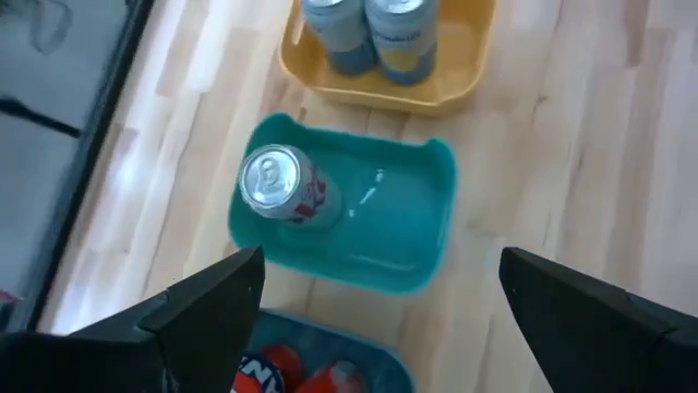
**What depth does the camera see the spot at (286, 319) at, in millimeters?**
378 millimeters

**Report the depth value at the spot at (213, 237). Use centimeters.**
42 centimeters

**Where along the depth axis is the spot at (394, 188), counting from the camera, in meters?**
0.38 meters

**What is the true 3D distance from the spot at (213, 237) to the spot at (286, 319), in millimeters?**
135 millimeters

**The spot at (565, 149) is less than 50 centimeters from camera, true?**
yes

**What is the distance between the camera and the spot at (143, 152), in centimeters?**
46 centimeters

